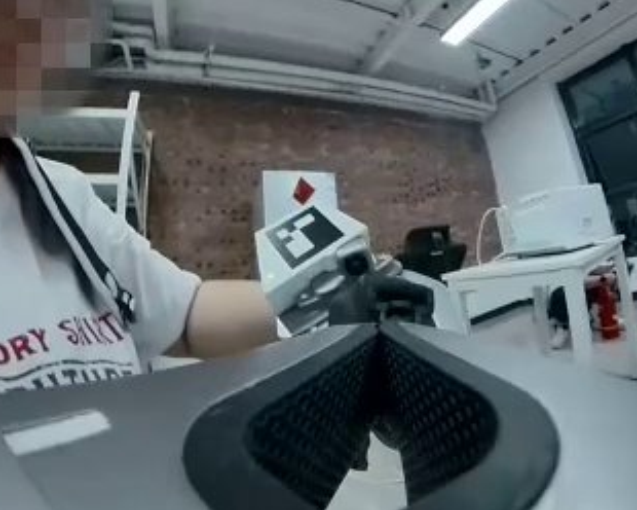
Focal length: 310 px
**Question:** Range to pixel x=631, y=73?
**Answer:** 1805 mm.

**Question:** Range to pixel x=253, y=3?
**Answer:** 1970 mm.

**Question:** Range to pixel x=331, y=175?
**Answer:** 2265 mm.

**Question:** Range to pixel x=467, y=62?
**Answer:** 2743 mm.

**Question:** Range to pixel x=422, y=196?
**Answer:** 3247 mm.

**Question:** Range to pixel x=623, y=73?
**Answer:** 1883 mm.

